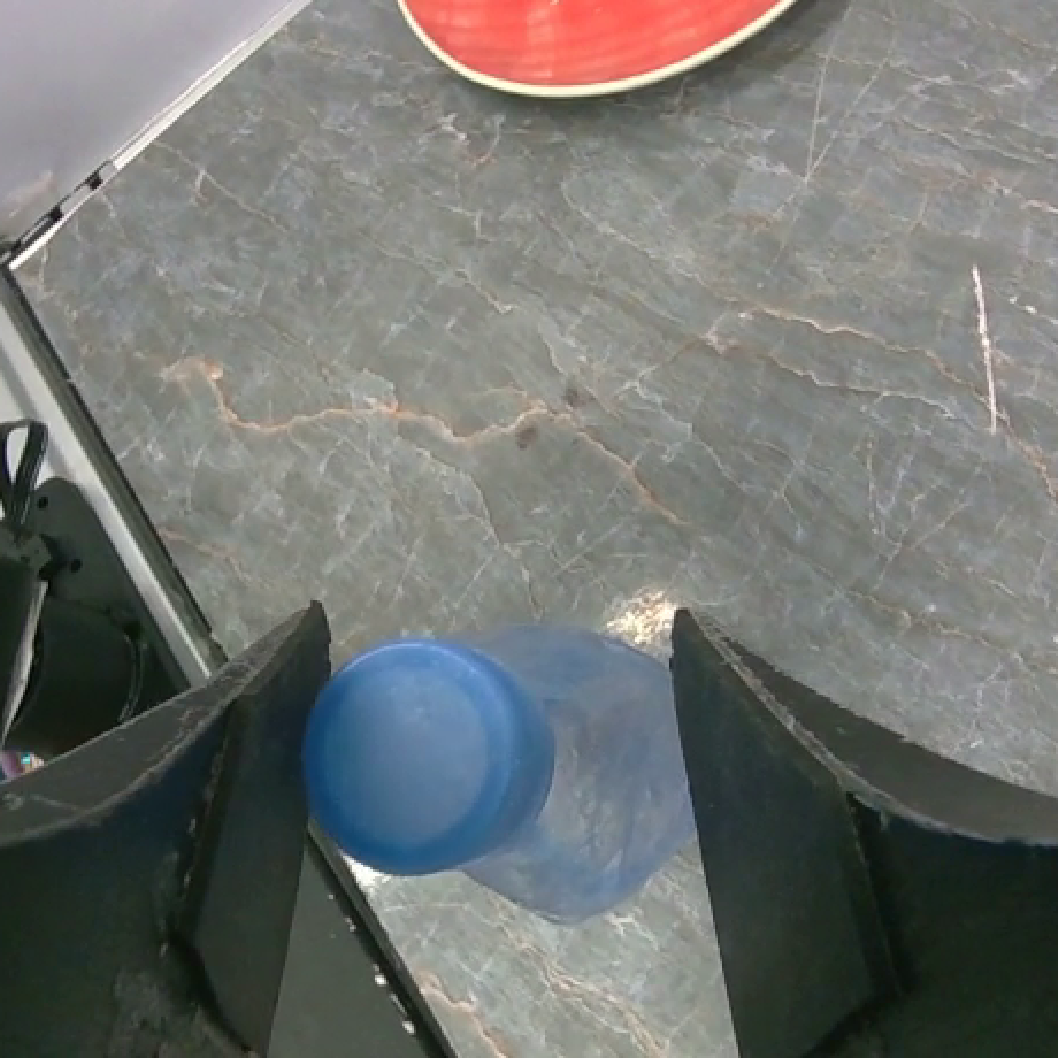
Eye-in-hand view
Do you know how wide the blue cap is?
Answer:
3.3 cm
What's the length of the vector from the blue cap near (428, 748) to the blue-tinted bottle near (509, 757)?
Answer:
1.1 cm
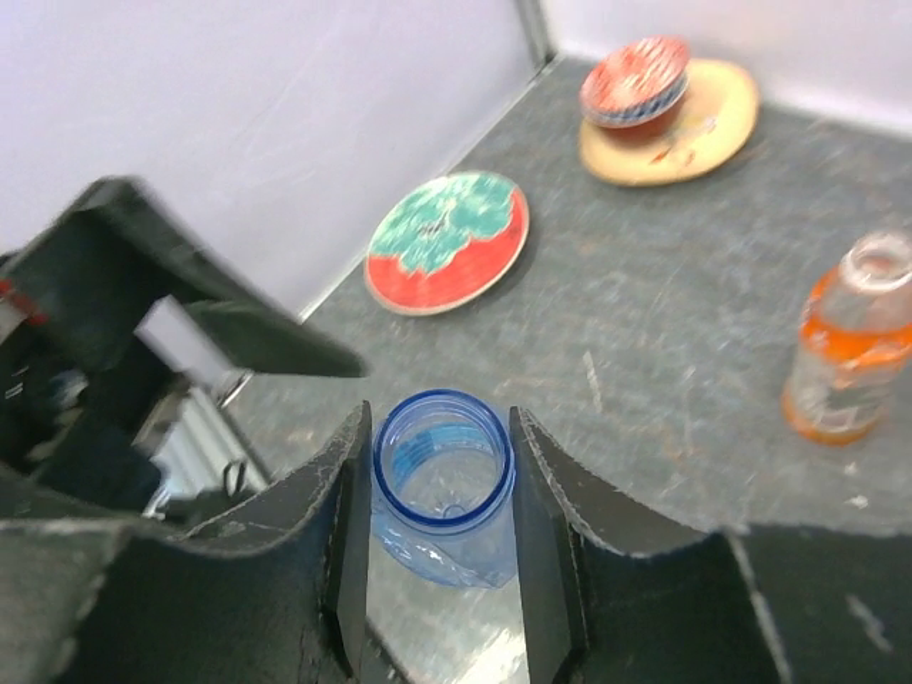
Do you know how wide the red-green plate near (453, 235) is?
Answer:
22.0 cm
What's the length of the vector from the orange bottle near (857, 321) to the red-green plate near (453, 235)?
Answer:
47.8 cm
